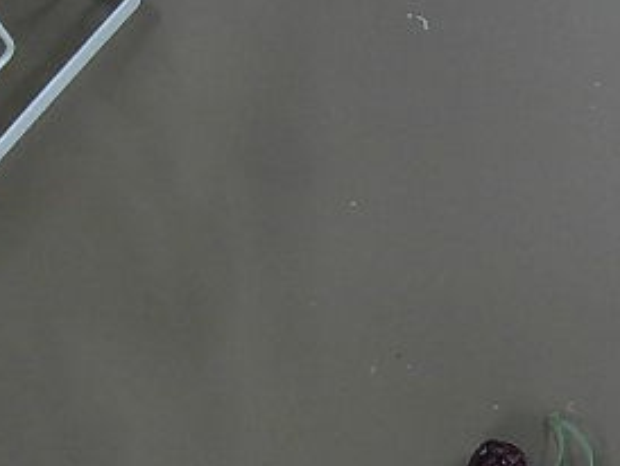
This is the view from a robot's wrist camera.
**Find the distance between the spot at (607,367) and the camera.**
The depth is 45.7 centimeters.

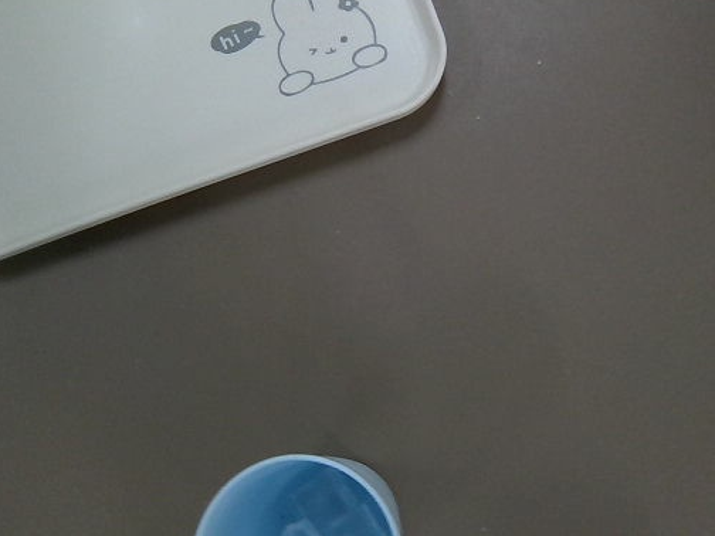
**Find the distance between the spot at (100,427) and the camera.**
The depth is 33.4 centimeters.

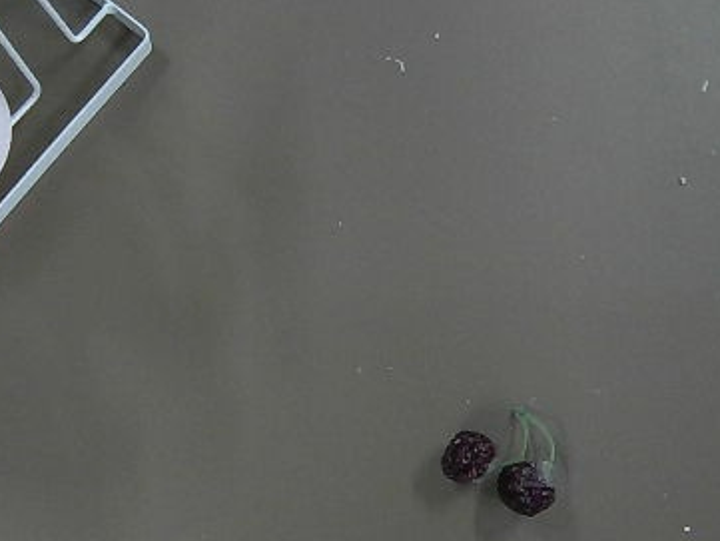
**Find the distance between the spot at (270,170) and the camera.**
The depth is 46.6 centimeters.

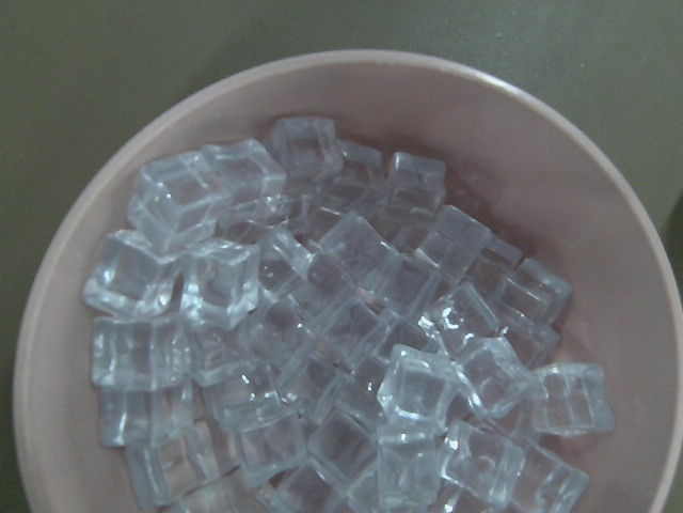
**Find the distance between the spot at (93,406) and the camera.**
The depth is 16.5 centimeters.

